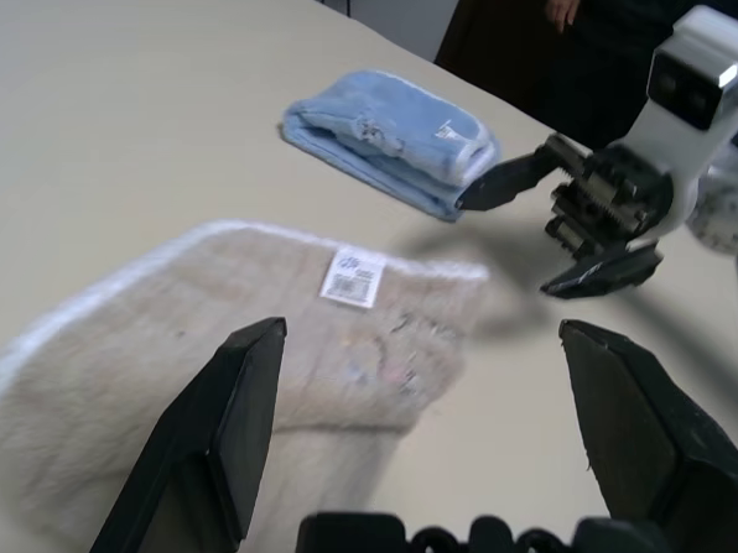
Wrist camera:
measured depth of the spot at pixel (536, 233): 0.430 m
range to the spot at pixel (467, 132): 0.391 m
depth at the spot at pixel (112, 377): 0.213 m
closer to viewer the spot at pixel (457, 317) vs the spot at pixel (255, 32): the spot at pixel (457, 317)
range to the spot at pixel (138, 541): 0.062 m
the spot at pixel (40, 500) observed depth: 0.171 m
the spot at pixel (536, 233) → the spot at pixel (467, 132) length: 0.110 m
